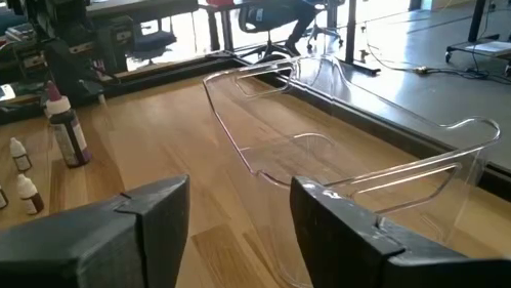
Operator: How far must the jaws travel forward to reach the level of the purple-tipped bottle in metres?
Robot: 0.311 meters
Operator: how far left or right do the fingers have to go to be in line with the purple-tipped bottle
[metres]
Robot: 0.202 meters left
